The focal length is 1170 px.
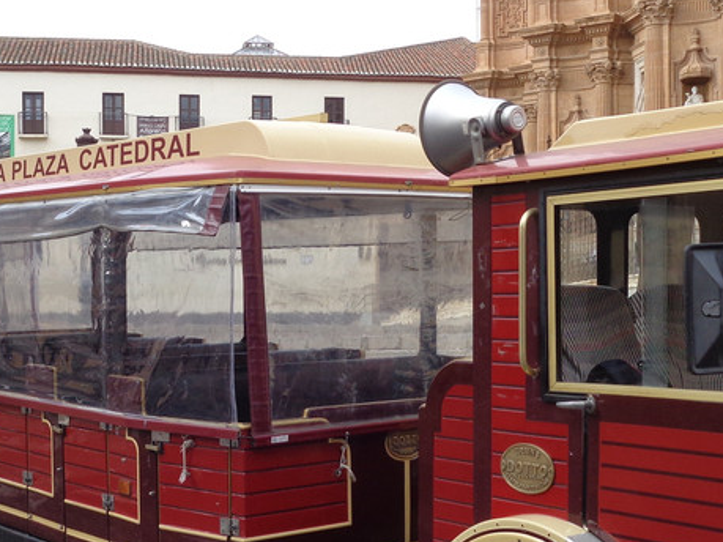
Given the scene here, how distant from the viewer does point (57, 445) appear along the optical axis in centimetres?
702

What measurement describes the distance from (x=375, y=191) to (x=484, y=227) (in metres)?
2.01

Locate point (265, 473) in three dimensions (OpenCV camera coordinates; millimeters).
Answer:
(-487, 1024, 5856)

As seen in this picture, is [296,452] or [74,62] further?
[74,62]

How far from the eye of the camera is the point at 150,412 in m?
6.29

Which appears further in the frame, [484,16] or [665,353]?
[484,16]

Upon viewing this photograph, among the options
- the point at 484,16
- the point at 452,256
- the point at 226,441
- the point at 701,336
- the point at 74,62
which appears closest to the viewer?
the point at 701,336

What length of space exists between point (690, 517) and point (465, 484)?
3.47 feet

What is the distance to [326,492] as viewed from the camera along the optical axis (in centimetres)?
614

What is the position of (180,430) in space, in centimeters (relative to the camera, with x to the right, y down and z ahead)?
(-95, 84, 605)

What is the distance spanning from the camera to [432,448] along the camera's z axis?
482 centimetres

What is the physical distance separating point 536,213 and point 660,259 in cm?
51

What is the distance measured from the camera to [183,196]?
6.01 meters

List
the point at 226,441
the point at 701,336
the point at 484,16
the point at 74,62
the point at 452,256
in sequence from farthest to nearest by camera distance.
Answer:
1. the point at 74,62
2. the point at 484,16
3. the point at 452,256
4. the point at 226,441
5. the point at 701,336

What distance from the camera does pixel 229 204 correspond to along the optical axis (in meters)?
5.87

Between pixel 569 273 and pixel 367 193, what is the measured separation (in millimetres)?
2324

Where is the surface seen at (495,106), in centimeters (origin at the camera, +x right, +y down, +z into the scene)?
(52, -64, 468)

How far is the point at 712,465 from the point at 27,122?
52.1m

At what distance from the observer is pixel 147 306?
640 cm

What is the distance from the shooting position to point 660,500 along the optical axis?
3.91m

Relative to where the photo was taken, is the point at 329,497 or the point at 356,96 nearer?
the point at 329,497

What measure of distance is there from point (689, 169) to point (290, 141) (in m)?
2.78

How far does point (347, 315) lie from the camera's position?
6.48 metres
